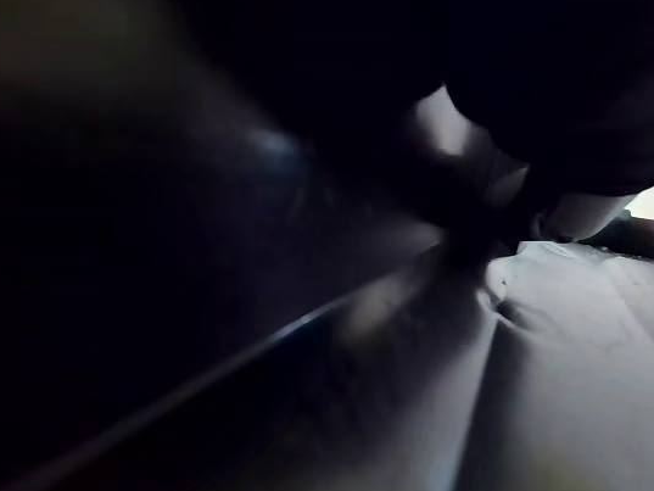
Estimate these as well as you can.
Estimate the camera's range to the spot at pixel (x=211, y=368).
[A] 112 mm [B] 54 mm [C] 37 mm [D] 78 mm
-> B
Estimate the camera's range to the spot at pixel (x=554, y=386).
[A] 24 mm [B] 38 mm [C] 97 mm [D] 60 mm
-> C
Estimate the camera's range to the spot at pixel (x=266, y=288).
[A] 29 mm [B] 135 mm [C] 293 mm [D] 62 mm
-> D
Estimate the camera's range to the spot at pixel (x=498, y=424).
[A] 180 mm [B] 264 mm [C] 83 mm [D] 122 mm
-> C
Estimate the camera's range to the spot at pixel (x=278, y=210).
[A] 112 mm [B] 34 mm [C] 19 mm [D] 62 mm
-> D
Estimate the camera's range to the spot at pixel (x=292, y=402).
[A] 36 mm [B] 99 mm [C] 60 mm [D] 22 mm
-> C
